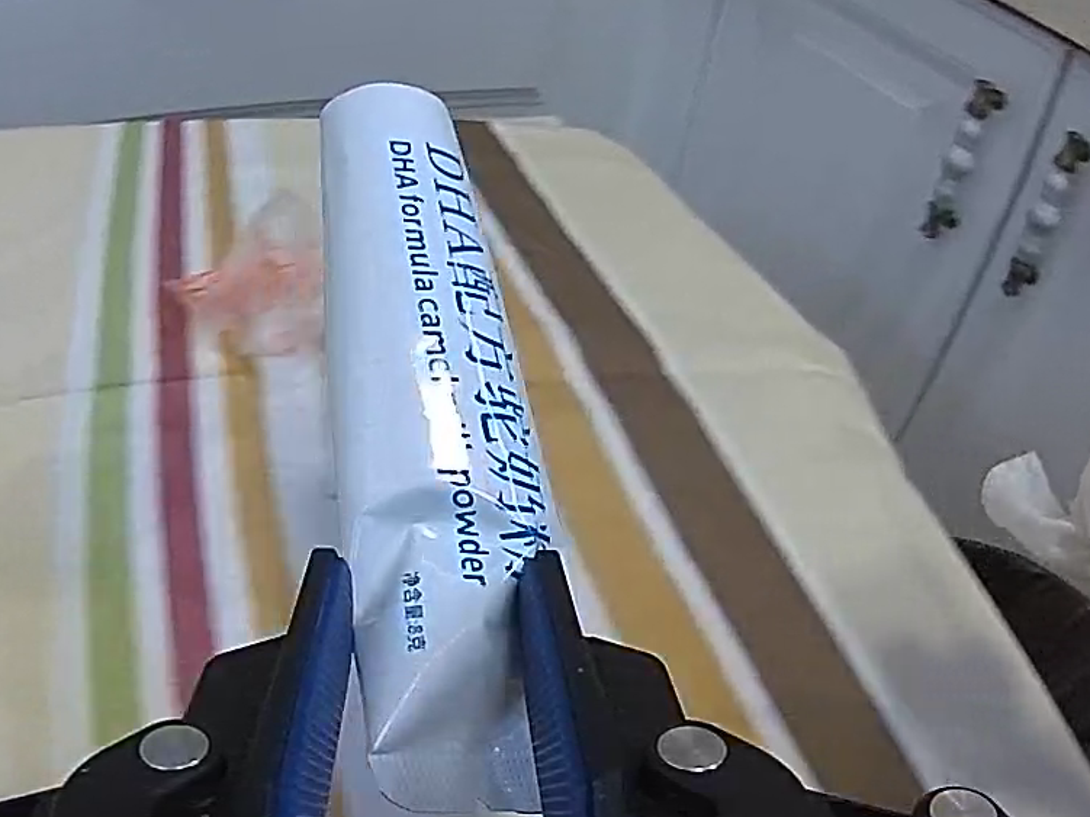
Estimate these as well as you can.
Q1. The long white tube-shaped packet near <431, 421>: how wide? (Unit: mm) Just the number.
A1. 31

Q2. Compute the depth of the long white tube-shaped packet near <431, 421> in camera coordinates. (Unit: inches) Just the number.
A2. 5.3

